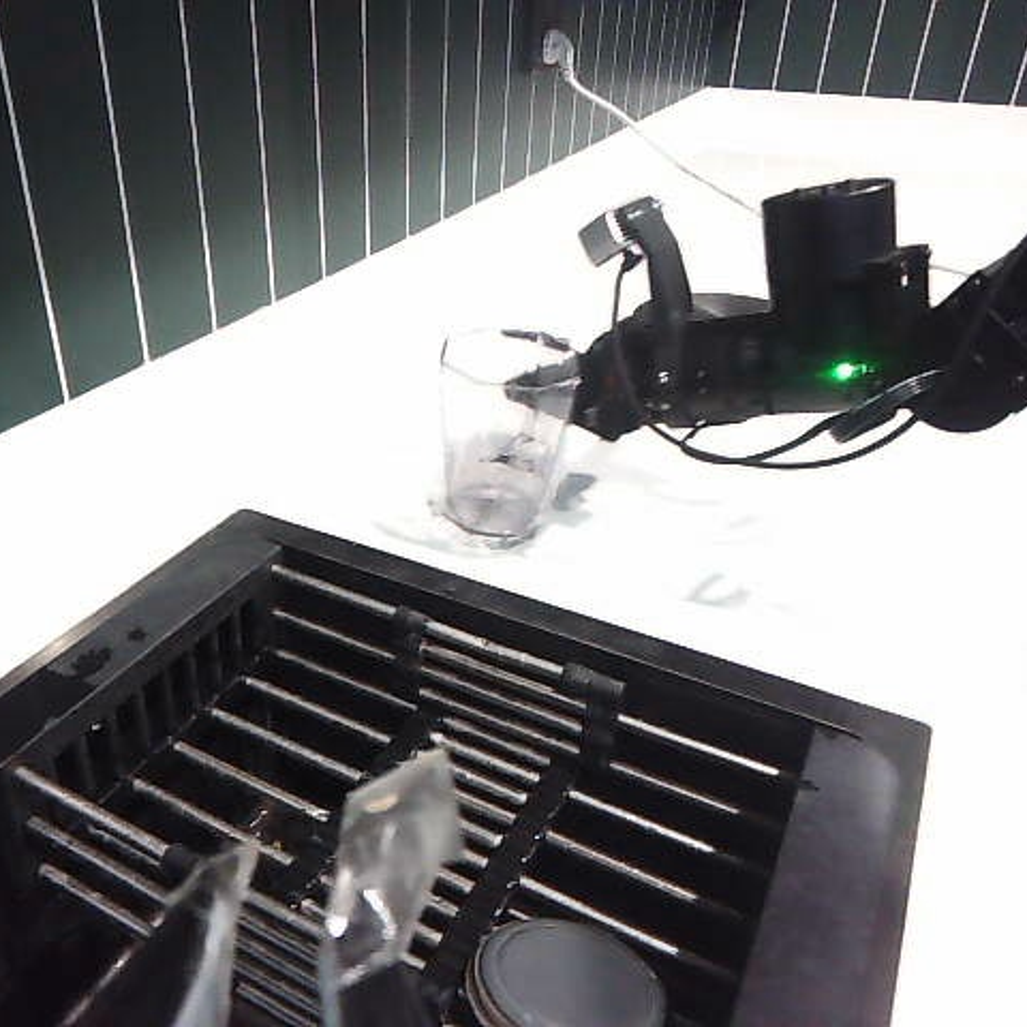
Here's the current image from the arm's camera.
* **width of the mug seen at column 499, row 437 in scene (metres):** 0.070
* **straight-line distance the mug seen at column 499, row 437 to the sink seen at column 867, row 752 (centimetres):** 23.7
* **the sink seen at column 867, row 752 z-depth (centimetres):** 43.0
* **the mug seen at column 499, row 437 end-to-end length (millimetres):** 124
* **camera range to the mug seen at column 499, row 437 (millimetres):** 542
